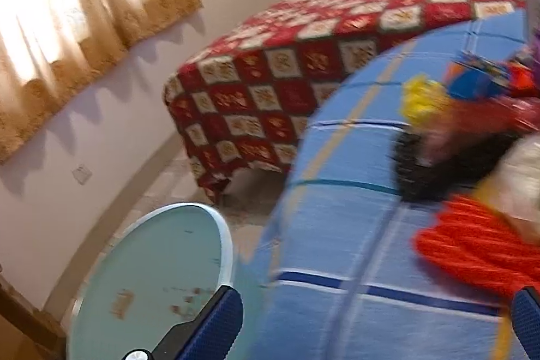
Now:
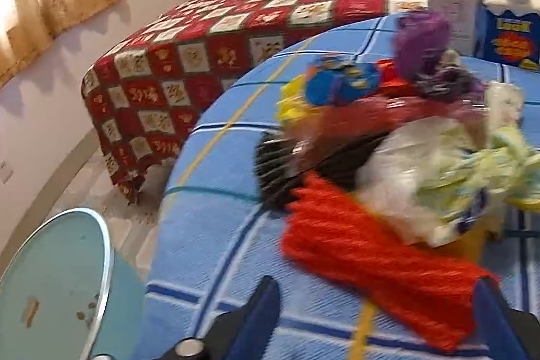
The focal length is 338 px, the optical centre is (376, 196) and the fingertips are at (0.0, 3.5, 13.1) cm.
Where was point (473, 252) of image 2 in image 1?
out of view
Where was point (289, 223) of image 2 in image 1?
[432, 213]
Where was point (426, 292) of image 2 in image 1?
out of view
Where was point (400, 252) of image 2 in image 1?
[538, 250]
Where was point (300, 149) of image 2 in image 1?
[437, 142]
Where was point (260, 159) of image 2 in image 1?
[396, 151]
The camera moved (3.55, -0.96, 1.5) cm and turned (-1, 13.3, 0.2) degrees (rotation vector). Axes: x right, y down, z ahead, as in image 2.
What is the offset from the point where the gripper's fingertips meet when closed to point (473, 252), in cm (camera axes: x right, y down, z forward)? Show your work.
In image 1: out of view, so can't triangulate
Depth ≈ 16.1 cm
Right of the camera ≈ 4.8 cm
Down from the camera ≈ 2.8 cm
Offset = (right, down, depth) − fingertips = (4.8, 2.8, 16.1) − (0.0, 3.5, 13.1) = (4.8, -0.7, 3.0) cm
Is that point where the fingertips would close? no
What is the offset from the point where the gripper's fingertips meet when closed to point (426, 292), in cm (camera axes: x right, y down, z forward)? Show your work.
In image 1: out of view, so can't triangulate
Depth ≈ 13.8 cm
Right of the camera ≈ 2.1 cm
Down from the camera ≈ 4.1 cm
Offset = (right, down, depth) − fingertips = (2.1, 4.1, 13.8) − (0.0, 3.5, 13.1) = (2.1, 0.6, 0.7) cm
Is that point where the fingertips would close? maybe
